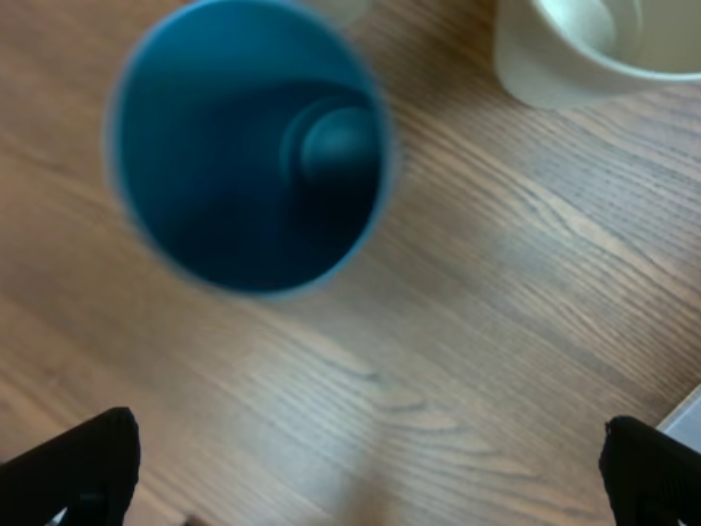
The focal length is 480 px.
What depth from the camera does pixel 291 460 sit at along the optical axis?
1.176 feet

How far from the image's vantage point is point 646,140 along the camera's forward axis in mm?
265

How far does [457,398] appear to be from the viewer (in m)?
0.320

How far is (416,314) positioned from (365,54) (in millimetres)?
167

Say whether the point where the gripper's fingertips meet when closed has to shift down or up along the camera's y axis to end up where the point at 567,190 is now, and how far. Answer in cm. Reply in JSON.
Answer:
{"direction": "up", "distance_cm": 7.8}

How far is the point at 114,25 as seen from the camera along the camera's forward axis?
12.59 inches

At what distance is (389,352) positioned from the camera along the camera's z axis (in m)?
0.324

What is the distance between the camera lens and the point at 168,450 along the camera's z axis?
380 mm

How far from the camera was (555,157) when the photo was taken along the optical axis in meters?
0.277

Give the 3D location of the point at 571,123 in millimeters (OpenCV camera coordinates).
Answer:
(130, -82, 272)

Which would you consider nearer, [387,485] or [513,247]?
[513,247]

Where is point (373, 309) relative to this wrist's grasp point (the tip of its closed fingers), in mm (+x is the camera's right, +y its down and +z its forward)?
(12, -3, 226)

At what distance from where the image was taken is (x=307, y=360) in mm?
339

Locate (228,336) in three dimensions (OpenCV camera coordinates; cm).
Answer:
(-8.8, 5.3, 34.8)

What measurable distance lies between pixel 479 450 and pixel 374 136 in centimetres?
22.4

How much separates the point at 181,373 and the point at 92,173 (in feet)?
0.520

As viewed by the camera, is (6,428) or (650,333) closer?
(650,333)

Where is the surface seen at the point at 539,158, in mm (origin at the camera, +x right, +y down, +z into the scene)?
(114, -63, 279)

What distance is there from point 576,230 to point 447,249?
0.079m

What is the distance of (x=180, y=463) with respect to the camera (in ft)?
1.249

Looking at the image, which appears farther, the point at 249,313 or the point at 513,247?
the point at 249,313

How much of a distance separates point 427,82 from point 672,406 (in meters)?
0.257

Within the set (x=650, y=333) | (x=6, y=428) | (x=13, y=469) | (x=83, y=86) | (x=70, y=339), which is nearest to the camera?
(x=13, y=469)

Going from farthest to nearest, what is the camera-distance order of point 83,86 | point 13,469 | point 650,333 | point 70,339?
1. point 70,339
2. point 83,86
3. point 650,333
4. point 13,469

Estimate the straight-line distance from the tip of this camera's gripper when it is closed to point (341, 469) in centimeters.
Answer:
28.2

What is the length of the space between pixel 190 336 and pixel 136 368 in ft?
0.183

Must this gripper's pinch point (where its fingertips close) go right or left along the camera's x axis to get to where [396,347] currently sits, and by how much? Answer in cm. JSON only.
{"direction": "right", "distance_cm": 2.8}
